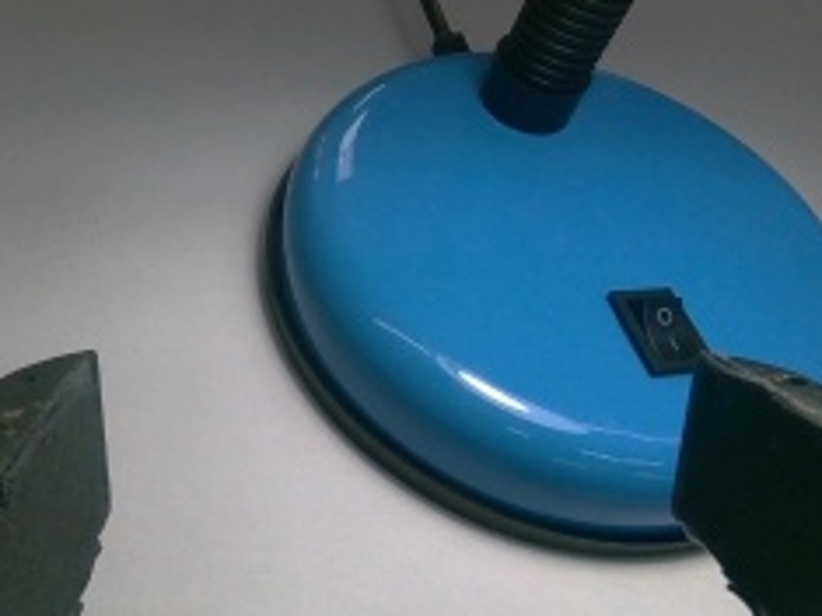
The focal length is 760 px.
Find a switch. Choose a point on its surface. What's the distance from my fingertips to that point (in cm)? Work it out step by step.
Where the fingertips would meet: pixel (382, 398), depth ≈ 11.2 cm
Switch: pixel (659, 330), depth ≈ 15.4 cm
Forward = object depth - fingertip depth = 15.4 - 11.2 = 4.2 cm
Right of the fingertips ≈ 6.0 cm
Down from the fingertips ≈ -1.3 cm
Total distance = sqrt(forward^2 + right^2 + down^2) = sqrt(4.2^2 + 6.0^2 + (-1.3)^2) = 7.4 cm
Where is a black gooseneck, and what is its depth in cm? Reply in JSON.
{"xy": [564, 29], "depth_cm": 16.8}
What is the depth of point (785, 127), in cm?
25.7
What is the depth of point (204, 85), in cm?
22.0
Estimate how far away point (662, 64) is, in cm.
26.8
